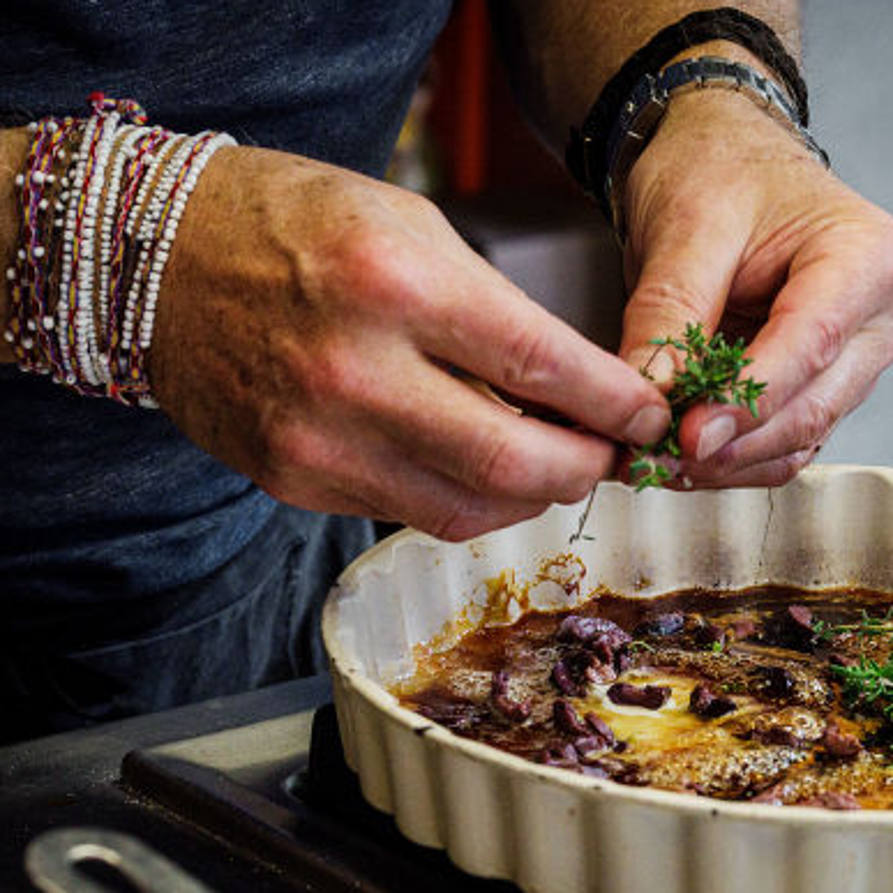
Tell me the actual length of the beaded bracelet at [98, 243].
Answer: The true length of the beaded bracelet at [98, 243], not its pixel size, is 3.0 inches.
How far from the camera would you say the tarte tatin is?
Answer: Seen from the camera, the tarte tatin lies at a depth of 29.9 inches.
